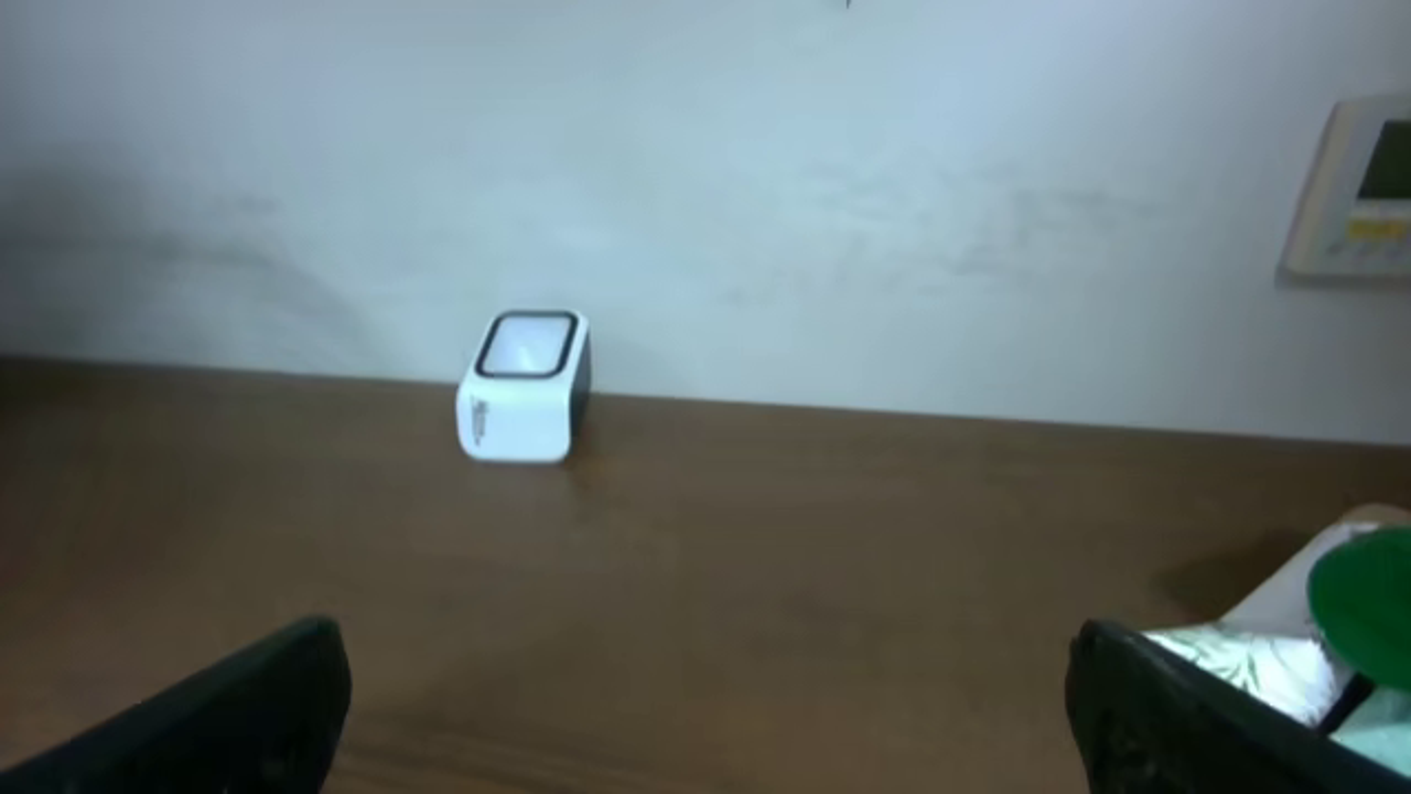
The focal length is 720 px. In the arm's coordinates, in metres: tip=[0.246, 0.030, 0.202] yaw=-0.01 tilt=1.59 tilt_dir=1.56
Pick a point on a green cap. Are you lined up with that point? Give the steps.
Green cap: pixel (1372, 601)
Going straight down, the gripper lands: below the image
Offset right in the image ≈ 0.297 m
Offset up in the image ≈ 0.182 m
Image right, in the arm's axes = (cos(yaw), sin(yaw)) = (cos(-0.01), sin(-0.01)) = (1.000, -0.010)
Image up, in the arm's axes = (-sin(yaw), cos(yaw)) = (0.010, 1.000)
Move = offset right × image right + offset up × image up = 0.297 × (1.000, -0.010) + 0.182 × (0.010, 1.000) = (0.299, 0.179) m
Target = tip + move = (0.246, 0.030) + (0.299, 0.179) = (0.545, 0.209) m
Distance to move = √(0.299² + 0.179²) = 0.348 m
Lined up (within 0.02 m)? 0.348 ≥ 0.02, so no
